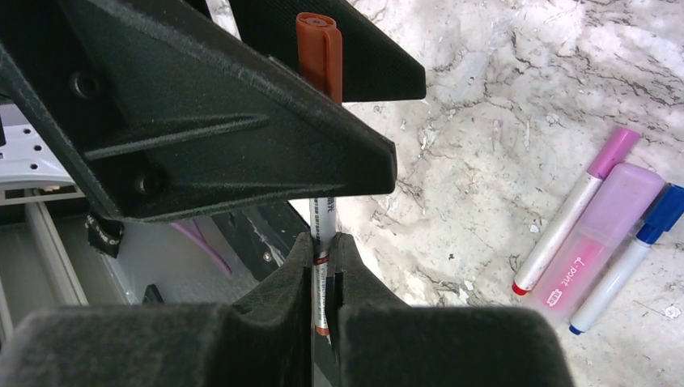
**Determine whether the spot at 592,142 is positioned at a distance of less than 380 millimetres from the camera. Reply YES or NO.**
YES.

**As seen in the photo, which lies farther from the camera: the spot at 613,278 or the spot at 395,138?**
The spot at 395,138.

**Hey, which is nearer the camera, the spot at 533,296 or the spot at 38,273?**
The spot at 533,296.

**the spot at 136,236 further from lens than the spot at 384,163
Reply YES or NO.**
YES.

